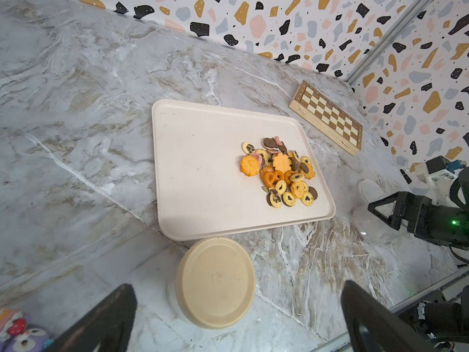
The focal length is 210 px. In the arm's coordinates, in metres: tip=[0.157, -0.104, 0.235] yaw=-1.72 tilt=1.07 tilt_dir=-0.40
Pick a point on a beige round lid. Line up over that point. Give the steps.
Beige round lid: pixel (215, 278)
Where the gripper would land: (187, 301)
Offset right in the image ≈ 0.026 m
Offset up in the image ≈ 0.018 m
Image right, in the arm's axes = (cos(yaw), sin(yaw)) = (cos(-1.72), sin(-1.72)) = (-0.149, -0.989)
Image up, in the arm's axes = (-sin(yaw), cos(yaw)) = (0.989, -0.149)
Move = offset right · image right + offset up · image up = 0.026 · (-0.149, -0.989) + 0.018 · (0.989, -0.149) = (0.014, -0.028) m
Goal = tip + move = (0.157, -0.104) + (0.014, -0.028) = (0.171, -0.132) m
Length of the move = √(0.014² + (-0.028)²) = 0.031 m
Lined up to begin with (within 0.02 m)? 0.031 ≥ 0.02, so no
